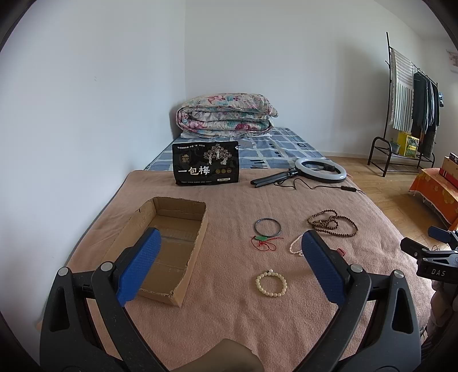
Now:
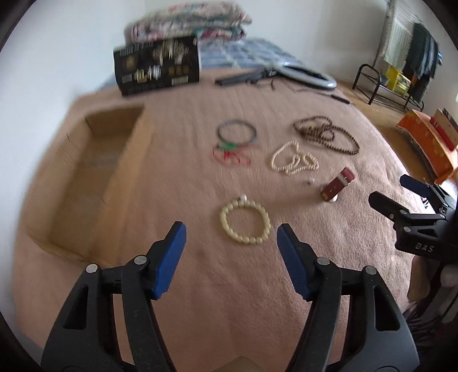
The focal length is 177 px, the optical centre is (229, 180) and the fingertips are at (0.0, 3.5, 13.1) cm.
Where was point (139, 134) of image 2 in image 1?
[203, 224]
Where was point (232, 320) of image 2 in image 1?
[259, 341]
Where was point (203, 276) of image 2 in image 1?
[243, 314]
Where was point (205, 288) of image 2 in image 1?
[243, 321]
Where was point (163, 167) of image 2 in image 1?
[217, 248]
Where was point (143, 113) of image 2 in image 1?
[206, 210]
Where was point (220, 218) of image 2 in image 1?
[255, 282]
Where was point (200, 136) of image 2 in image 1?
[242, 229]
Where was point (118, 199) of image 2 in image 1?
[191, 265]
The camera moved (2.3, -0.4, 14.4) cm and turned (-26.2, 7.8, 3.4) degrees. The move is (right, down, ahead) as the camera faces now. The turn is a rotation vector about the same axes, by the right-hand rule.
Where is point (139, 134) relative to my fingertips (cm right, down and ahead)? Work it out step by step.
Match in image 1: (203, 224)
Lens distortion: too large to triangulate
Estimated depth ≈ 22.6 cm
Right of the camera ≈ -13.1 cm
Down from the camera ≈ -6.7 cm
Offset = (right, down, depth) − fingertips = (-13.1, -6.7, 22.6) − (0.0, 3.5, 13.1) = (-13.1, -10.2, 9.5) cm
Between the fingers? no
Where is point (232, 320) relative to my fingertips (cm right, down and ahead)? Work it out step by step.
Match in image 1: (259, 341)
Lens distortion: too large to triangulate
Estimated depth ≈ 14.1 cm
Right of the camera ≈ 0.3 cm
Down from the camera ≈ 14.5 cm
Offset = (right, down, depth) − fingertips = (0.3, 14.5, 14.1) − (0.0, 3.5, 13.1) = (0.3, 11.0, 1.0) cm
Between the fingers? no
